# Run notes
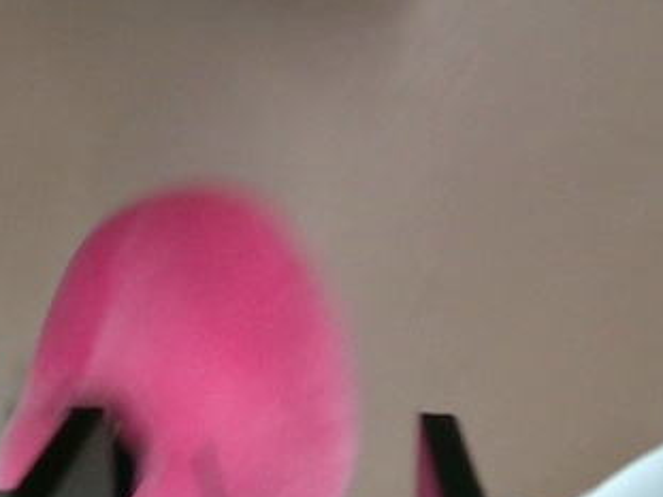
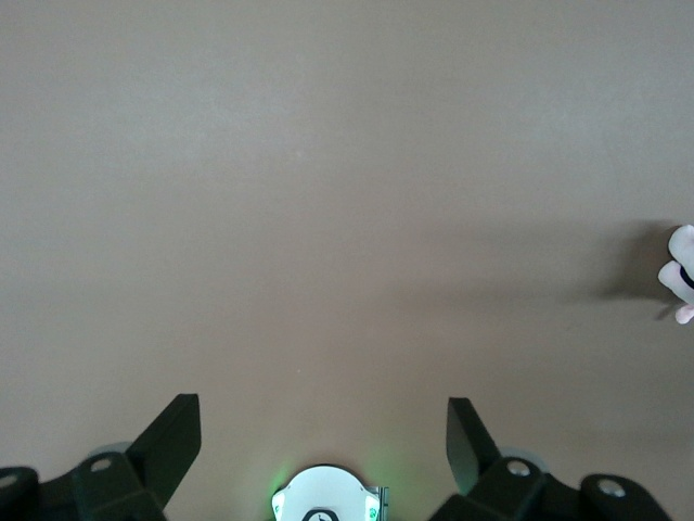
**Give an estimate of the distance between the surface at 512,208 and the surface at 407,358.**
Roughly 27.6 centimetres.

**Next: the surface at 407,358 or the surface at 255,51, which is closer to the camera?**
The surface at 255,51 is nearer.

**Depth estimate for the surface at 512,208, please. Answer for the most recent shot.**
It's roughly 60.5 centimetres from the lens.

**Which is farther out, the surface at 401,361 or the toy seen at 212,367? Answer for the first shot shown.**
The surface at 401,361 is further.

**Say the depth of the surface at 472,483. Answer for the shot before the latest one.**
13.2 centimetres.

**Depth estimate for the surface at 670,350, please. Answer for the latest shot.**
Depth: 63.9 centimetres.

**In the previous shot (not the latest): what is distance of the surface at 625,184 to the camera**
About 63.7 centimetres.

